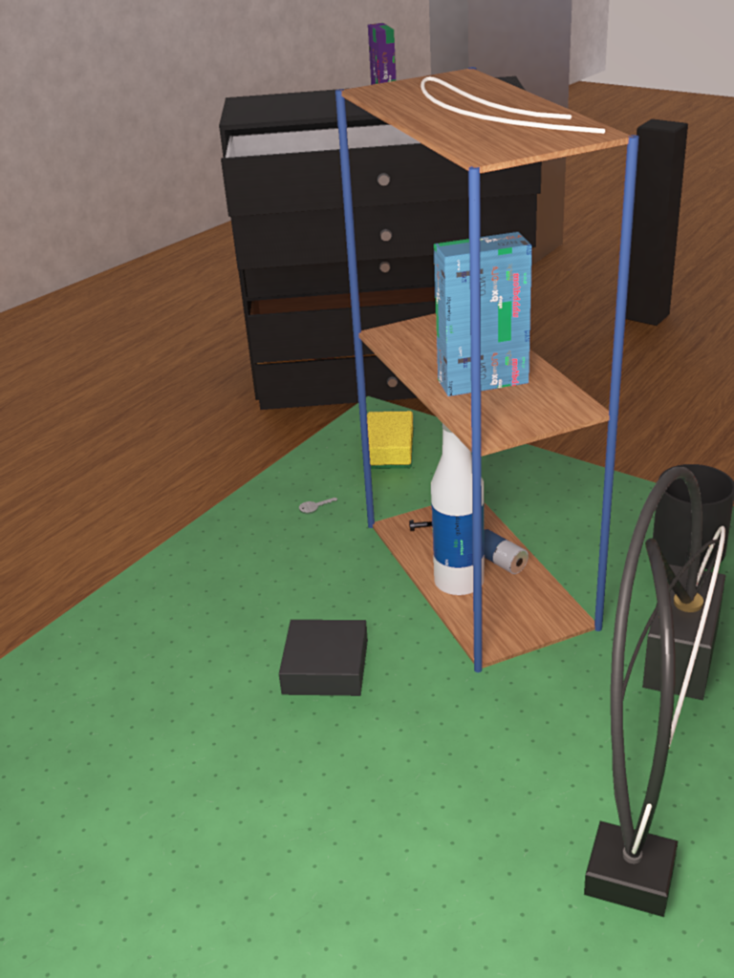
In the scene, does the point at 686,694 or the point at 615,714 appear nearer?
the point at 615,714

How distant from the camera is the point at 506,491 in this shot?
1.496 m

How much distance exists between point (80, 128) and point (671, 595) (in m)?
3.179

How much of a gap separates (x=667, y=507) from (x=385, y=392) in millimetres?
1792

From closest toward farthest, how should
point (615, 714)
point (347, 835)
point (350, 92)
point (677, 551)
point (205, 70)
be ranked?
point (615, 714) < point (347, 835) < point (350, 92) < point (677, 551) < point (205, 70)

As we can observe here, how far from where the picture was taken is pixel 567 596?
1.297 meters

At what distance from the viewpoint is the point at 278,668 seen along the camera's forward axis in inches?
48.53

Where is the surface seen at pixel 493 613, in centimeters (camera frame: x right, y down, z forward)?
(14.6, 14.4, 128.0)

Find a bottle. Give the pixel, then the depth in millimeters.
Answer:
(454,518), 1251 millimeters

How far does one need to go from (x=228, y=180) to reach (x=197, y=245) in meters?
1.664

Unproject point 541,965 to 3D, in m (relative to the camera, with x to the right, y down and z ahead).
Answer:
(0.144, 0.394, 0.914)

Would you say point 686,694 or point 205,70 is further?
point 205,70

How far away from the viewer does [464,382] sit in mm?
1146

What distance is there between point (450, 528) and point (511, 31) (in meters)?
2.475

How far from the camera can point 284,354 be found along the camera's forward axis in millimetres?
2956

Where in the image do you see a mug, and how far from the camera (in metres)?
(679,514), 1.297 metres

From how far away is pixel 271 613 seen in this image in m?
1.312

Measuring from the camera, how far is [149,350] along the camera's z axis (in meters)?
3.446

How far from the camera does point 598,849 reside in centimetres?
96.8
